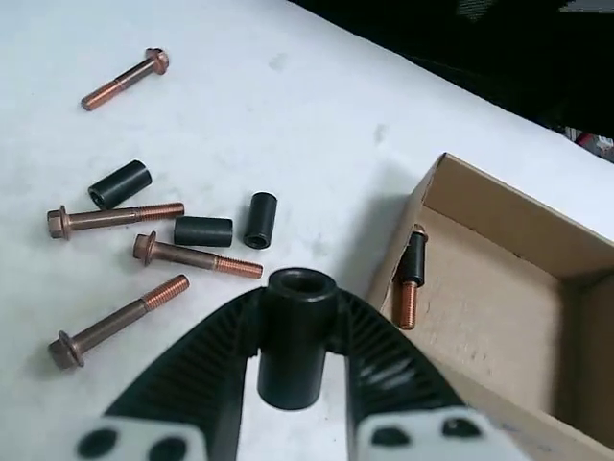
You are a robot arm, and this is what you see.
Query: Let me know the depth of the cardboard box located at x=519, y=226. No need to be exact.
Result: 31 cm
Query: Let me know the depth of the black sleeve located at x=290, y=336. No need to be exact.
Result: 12 cm
Query: Let me know the depth of the spot at pixel x=241, y=98. No need to be exact.
Result: 34 cm
Query: Let me know the depth of the spot at pixel x=457, y=219. No need to be exact.
Result: 33 cm
Query: Let me know the depth of the spot at pixel x=102, y=440. No need to be exact.
Result: 7 cm
